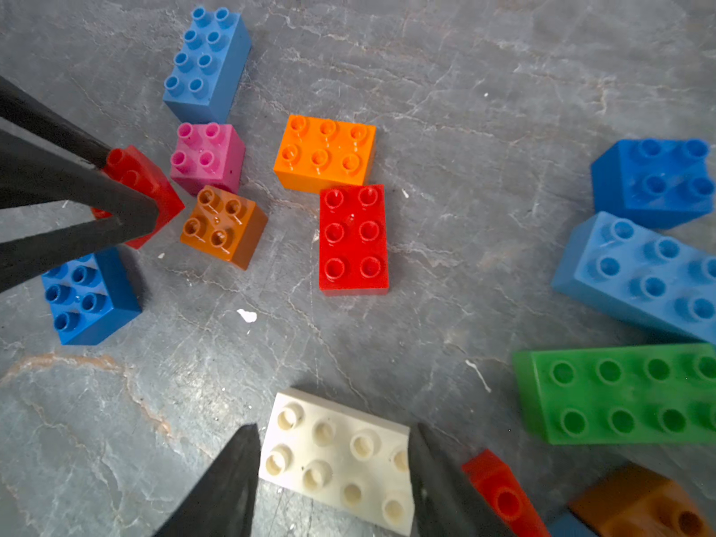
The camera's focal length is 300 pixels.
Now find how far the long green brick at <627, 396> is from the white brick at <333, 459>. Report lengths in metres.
0.113 metres

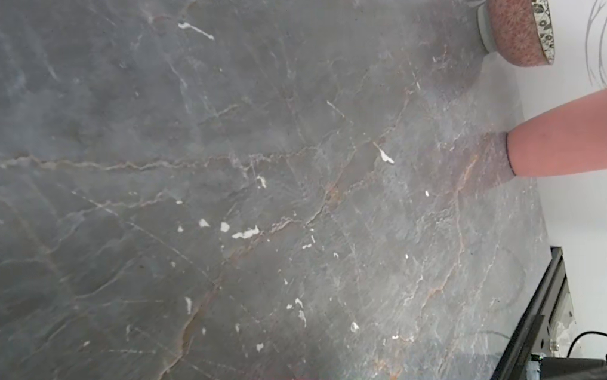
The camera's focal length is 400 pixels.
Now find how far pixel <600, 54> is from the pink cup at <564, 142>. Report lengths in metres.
0.209 metres

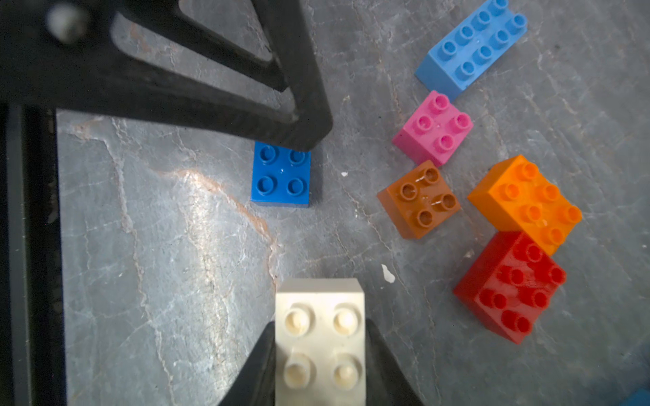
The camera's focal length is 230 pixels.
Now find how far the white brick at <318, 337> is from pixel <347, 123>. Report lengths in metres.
0.120 metres

